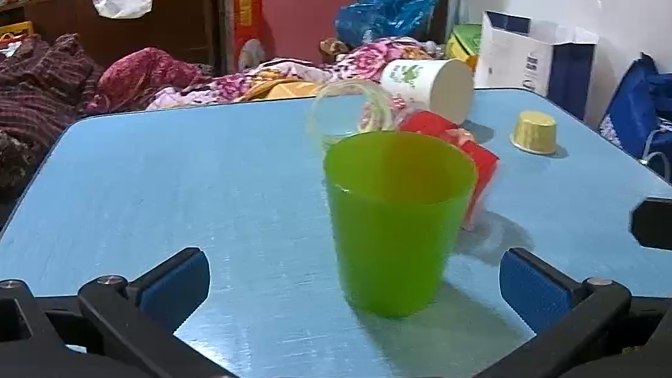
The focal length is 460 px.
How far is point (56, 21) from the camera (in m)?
2.164
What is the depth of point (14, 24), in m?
2.082
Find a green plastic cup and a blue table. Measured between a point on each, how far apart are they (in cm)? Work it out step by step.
Green plastic cup: at (395, 222), depth ≈ 19.8 cm
Blue table: at (157, 179), depth ≈ 35.3 cm
Gap in the image plane ≈ 18.0 cm
Depth gap = 35.3 − 19.8 = 15.5 cm
Total distance = √(gap in the image plane² + depth gap²) = √(18.0² + 15.5²) = 23.8 cm
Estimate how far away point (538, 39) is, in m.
1.028
